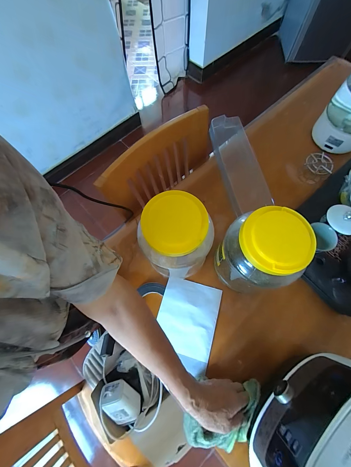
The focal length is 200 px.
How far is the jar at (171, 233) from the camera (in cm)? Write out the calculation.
Opposite edges: (175, 189), (175, 277)
True size: about 19.3 cm
Size in pixels = 277 - 189 = 88 px
Distance = focal length * true size / size in pixels = 200 * 19.3 / 88 = 43.9 cm
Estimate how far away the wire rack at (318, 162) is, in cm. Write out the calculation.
Opposite edges: (304, 164), (333, 164)
True size: about 9.0 cm
Size in pixels = 333 - 304 = 29 px
Distance = focal length * true size / size in pixels = 200 * 9.0 / 29 = 62.1 cm
